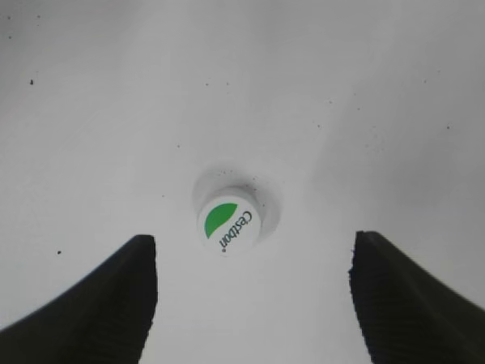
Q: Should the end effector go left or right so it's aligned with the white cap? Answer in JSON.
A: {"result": "left"}
